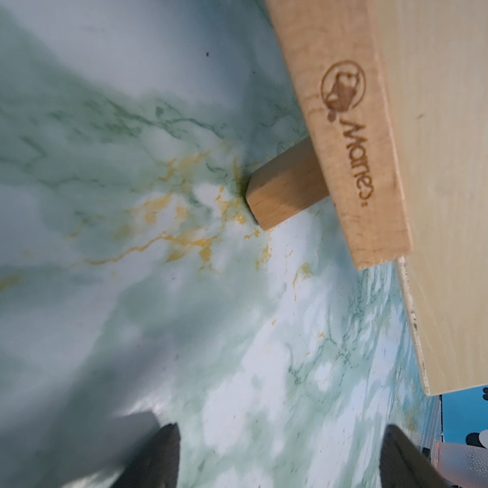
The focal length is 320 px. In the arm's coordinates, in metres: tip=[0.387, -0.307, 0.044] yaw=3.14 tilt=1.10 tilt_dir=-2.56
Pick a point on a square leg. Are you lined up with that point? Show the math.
Square leg: at (285, 190)
Where the gripper would land if lowered vertically: (208, 422)
Error right in the image ≈ 0.020 m
Error up in the image ≈ 0.076 m
Image right, in the arm's axes = (cos(yaw), sin(yaw)) = (cos(3.14), sin(3.14)) = (-1.000, 0.002)
Image up, in the arm's axes = (-sin(yaw), cos(yaw)) = (-0.002, -1.000)
Move = error right × image right + error up × image up = 0.020 × (-1.000, 0.002) + 0.076 × (-0.002, -1.000) = (-0.020, -0.076) m
Goal = tip + move = (0.387, -0.307) + (-0.020, -0.076) = (0.367, -0.383) m
Length of the move = √((-0.020)² + (-0.076)²) = 0.079 m
Lined up (within 0.02 m)? 0.079 ≥ 0.02, so no
